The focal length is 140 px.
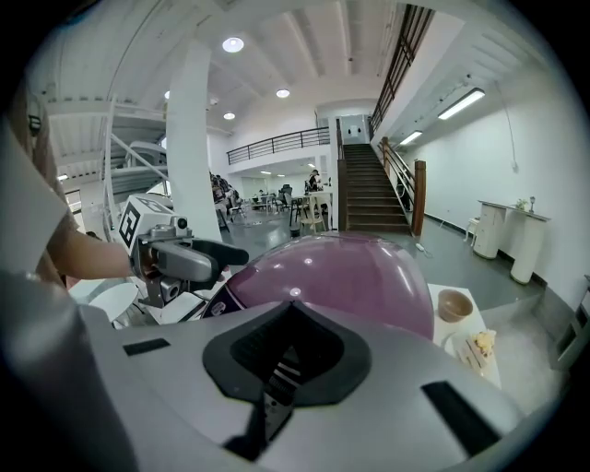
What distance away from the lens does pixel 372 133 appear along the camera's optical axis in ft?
14.615

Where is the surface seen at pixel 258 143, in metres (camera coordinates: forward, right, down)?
(6.287, -1.874, -4.640)

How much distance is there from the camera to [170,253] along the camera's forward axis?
0.120m

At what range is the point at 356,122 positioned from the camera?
18.208 ft

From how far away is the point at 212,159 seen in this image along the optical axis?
6.106 metres

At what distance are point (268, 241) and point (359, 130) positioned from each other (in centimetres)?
722.0

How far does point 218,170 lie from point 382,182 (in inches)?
295.99

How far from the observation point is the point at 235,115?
5.984 metres

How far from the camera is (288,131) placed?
236.09 inches

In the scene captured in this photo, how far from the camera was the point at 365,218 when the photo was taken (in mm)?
2616

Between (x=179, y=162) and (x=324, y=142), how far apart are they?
21.724ft

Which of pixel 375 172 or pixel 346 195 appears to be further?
pixel 375 172

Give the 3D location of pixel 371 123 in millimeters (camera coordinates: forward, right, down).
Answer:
(4310, 3081, -4416)

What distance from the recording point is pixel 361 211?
2760 millimetres

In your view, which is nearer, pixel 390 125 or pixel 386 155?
pixel 390 125

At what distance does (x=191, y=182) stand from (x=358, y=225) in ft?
8.665

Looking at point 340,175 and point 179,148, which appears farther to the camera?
point 340,175
